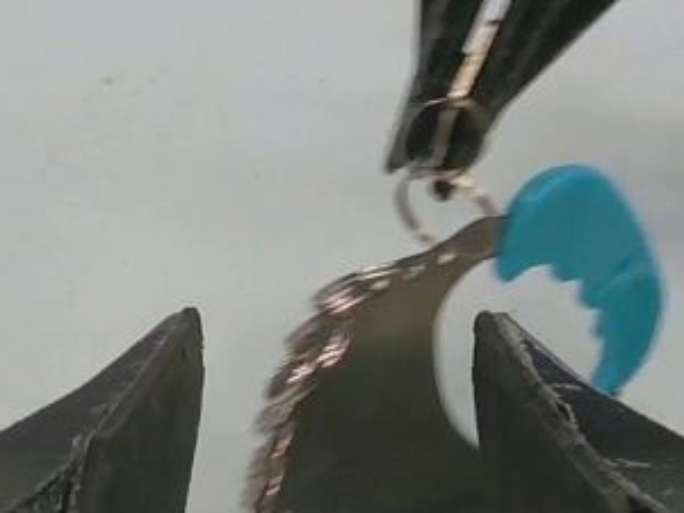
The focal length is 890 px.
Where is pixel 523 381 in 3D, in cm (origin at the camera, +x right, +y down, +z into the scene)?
(2.3, 1.6, 11.4)

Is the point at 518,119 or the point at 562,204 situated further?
the point at 518,119

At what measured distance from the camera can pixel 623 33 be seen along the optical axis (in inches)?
26.21

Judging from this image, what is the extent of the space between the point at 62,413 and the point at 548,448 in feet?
0.18

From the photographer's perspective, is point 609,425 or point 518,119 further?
point 518,119

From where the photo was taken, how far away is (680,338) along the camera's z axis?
19.41 inches

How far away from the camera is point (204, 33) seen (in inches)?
29.53

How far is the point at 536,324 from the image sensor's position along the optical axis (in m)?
0.51

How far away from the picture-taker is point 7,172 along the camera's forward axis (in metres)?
0.68

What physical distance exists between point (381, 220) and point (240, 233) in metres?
0.10

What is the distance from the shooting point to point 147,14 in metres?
0.78

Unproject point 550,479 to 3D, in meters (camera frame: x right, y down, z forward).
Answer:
(0.023, 0.024, 0.097)

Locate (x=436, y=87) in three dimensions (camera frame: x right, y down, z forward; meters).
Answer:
(0.019, -0.034, 0.176)

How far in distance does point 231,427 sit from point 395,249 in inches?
5.99

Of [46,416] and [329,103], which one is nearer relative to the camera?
[46,416]

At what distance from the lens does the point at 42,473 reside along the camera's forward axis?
8.4 cm

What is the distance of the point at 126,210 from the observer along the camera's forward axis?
2.060ft

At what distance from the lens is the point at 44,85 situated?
2.422 feet

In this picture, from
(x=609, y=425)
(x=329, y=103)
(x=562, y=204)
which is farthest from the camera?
(x=329, y=103)

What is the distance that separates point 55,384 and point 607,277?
0.40 m

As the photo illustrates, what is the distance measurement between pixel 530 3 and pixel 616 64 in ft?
1.67

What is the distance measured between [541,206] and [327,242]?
0.37 meters

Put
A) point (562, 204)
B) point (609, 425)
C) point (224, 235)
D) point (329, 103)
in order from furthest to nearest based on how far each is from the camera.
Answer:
point (329, 103) > point (224, 235) > point (562, 204) > point (609, 425)
